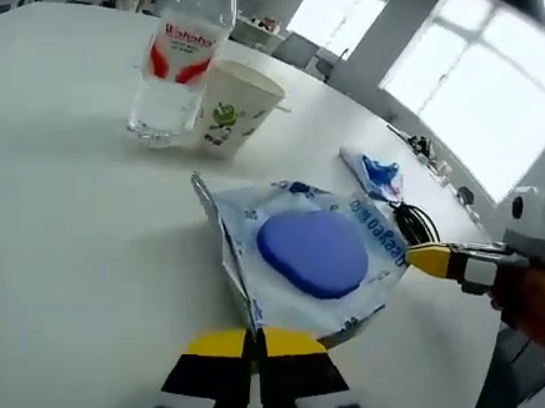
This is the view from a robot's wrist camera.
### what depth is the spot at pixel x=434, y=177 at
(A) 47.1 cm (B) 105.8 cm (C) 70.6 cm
(B)

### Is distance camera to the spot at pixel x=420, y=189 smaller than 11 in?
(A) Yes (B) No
(B)

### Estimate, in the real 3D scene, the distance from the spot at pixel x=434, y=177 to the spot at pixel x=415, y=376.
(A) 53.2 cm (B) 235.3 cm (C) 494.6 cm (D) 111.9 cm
(D)

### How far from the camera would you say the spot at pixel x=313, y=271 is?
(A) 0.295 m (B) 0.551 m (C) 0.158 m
(C)

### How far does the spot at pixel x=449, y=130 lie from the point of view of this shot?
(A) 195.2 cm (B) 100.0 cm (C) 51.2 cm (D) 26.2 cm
(A)

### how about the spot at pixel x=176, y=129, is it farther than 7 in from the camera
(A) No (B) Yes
(B)

